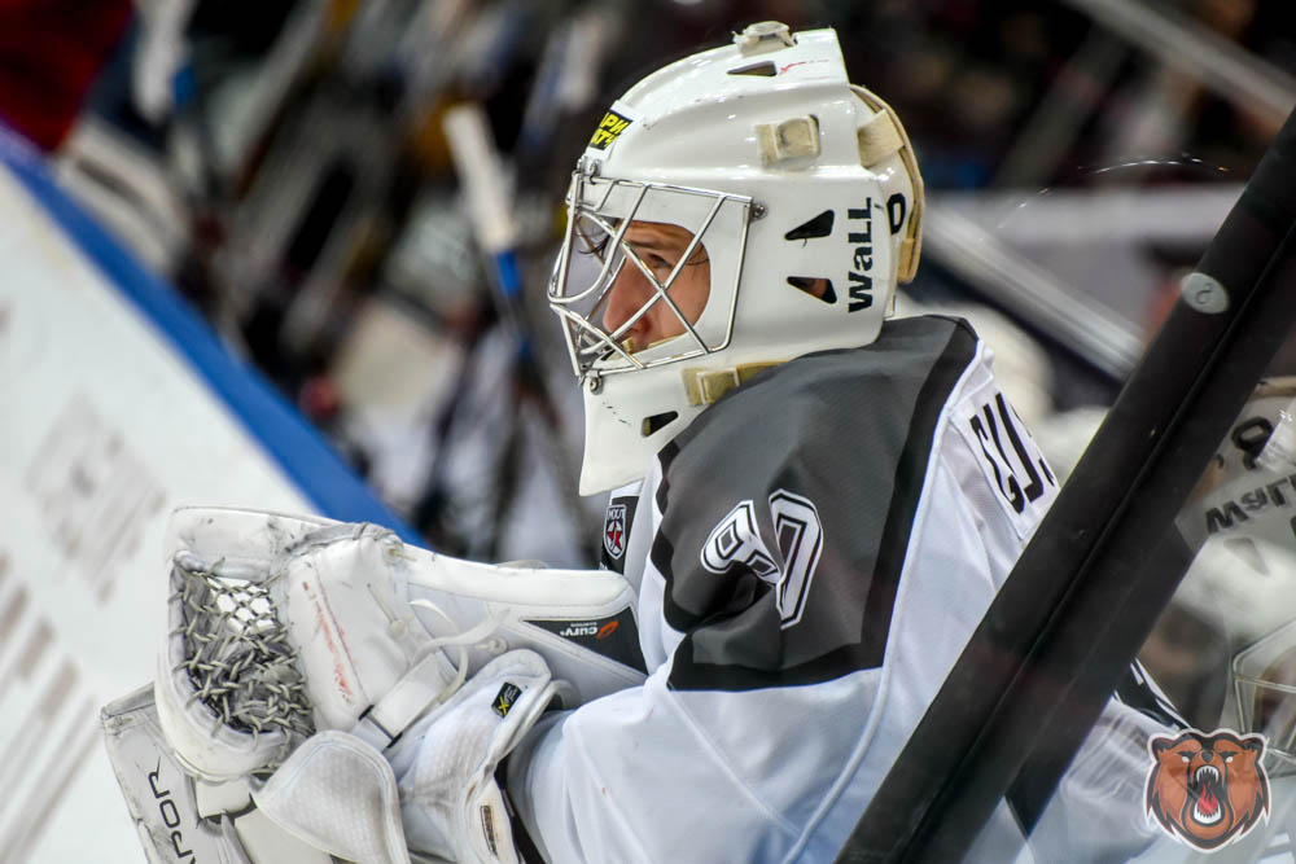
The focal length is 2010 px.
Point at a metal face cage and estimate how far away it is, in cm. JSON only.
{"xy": [616, 253], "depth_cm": 139.5}
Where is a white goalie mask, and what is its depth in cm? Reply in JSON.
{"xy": [735, 224], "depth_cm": 134.3}
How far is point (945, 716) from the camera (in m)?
1.033
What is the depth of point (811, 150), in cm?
134.1
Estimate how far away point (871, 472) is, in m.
1.221
